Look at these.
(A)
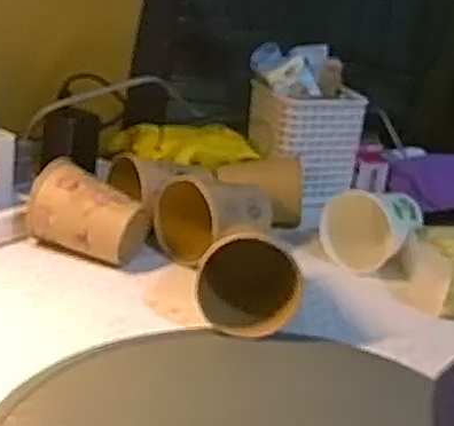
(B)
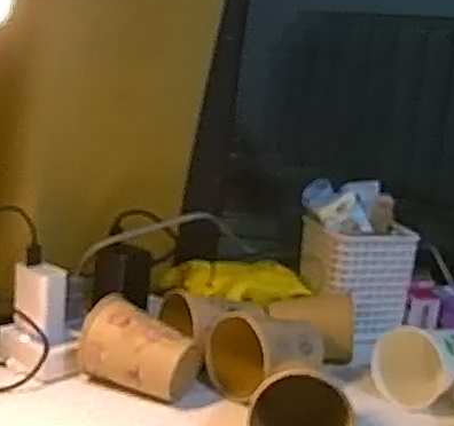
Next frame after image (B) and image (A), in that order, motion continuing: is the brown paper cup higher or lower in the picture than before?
higher
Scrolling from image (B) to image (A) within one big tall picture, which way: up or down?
down
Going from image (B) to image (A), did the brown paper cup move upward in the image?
yes
